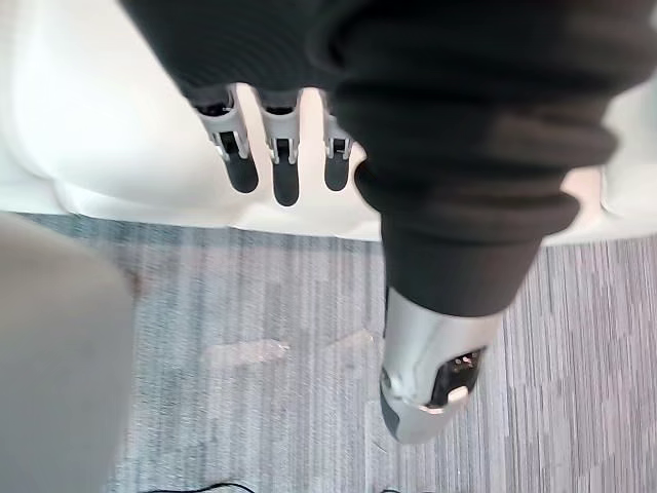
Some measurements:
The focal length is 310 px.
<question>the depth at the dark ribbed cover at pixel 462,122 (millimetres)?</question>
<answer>46 mm.</answer>
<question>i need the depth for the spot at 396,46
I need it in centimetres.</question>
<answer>4.6 cm.</answer>
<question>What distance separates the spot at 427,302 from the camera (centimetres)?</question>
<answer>6.8 cm.</answer>
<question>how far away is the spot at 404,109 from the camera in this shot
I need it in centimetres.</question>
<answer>4.8 cm.</answer>
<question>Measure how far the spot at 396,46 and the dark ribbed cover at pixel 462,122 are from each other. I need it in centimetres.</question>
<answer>1.5 cm.</answer>
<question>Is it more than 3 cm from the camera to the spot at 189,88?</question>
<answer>Yep.</answer>
